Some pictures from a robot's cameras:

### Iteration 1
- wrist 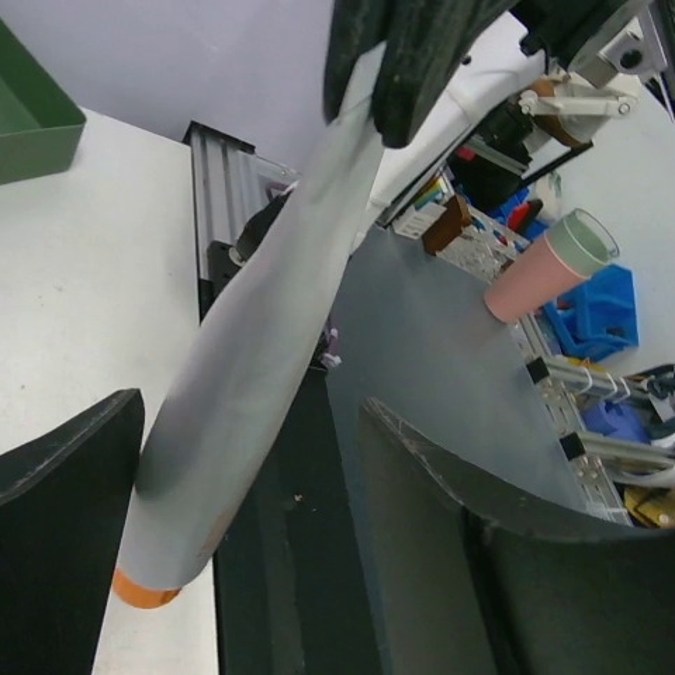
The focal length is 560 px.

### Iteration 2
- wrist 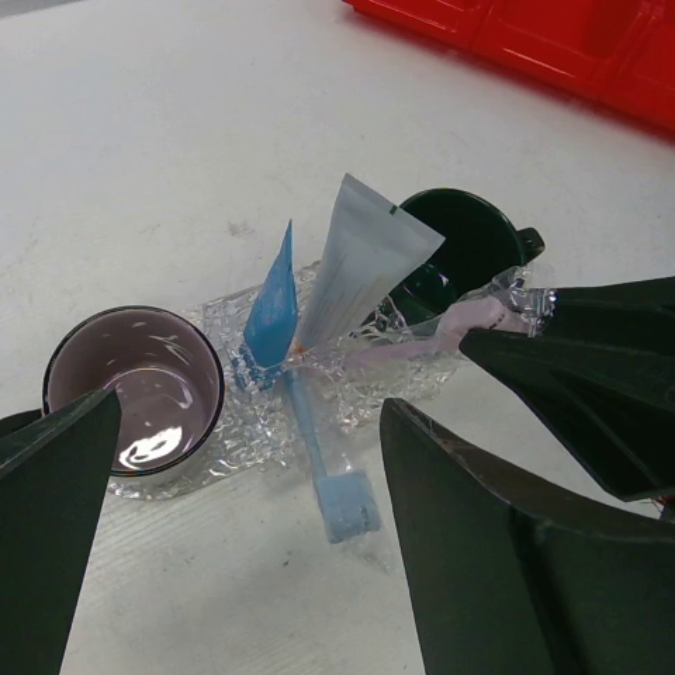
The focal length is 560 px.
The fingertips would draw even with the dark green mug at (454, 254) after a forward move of 21.3 centimeters.
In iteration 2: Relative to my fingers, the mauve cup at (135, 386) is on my left.
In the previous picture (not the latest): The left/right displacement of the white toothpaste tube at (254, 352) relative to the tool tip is 0.3 centimeters to the right.
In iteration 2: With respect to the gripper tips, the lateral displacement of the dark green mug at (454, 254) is 13.4 centimeters to the right.
